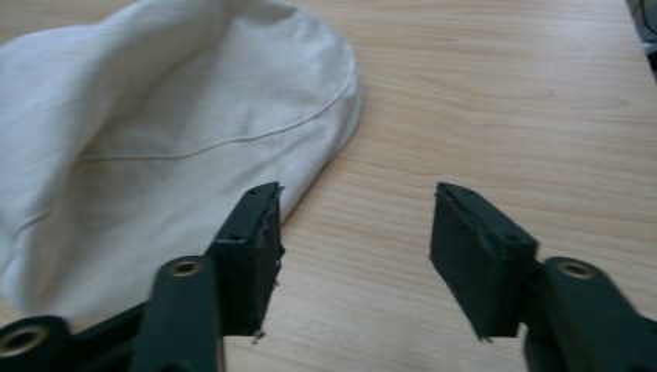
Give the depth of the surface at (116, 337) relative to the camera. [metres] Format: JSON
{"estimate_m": 0.061}
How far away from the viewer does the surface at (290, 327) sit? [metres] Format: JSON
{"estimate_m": 0.154}
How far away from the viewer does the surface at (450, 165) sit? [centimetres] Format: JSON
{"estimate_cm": 20.5}
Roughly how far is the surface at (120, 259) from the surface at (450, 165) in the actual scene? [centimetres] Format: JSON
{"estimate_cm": 19.7}
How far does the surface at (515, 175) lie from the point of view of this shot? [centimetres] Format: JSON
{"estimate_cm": 19.5}
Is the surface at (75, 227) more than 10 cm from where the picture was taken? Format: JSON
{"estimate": true}
